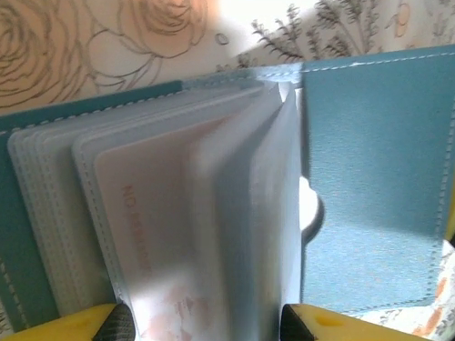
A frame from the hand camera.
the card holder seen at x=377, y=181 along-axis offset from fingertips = 4 centimetres.
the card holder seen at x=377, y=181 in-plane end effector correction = 6 centimetres to the right / 2 centimetres up.
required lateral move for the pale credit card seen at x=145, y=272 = Left.
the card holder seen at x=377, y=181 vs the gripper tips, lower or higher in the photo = Higher.
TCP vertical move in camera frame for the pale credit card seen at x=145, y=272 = Up.
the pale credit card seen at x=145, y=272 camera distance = 9 centimetres.
